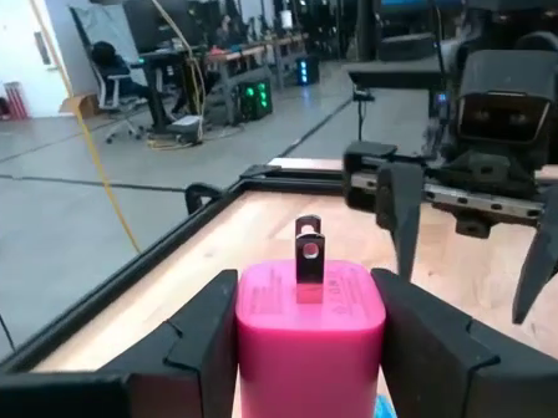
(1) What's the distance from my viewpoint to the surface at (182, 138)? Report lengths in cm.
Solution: 420.4cm
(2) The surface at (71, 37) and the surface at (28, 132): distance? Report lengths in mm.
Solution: 1448mm
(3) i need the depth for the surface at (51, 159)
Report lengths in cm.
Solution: 433.2cm
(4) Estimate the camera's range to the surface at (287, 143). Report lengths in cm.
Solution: 380.8cm
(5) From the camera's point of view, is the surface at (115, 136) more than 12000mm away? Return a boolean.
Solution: False
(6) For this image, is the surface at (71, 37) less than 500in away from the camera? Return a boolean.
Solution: True
